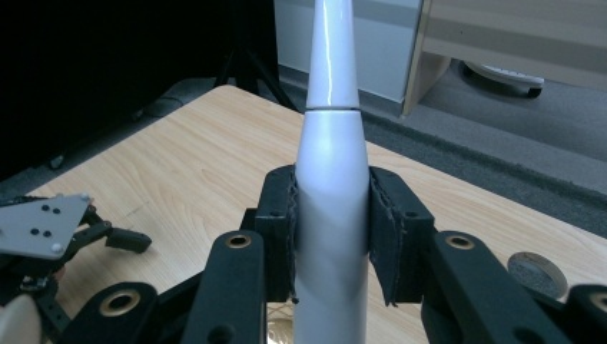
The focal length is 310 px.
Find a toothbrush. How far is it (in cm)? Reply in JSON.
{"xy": [329, 187], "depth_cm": 8.9}
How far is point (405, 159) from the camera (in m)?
0.420
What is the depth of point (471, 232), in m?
0.335
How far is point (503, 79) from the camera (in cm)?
147.9
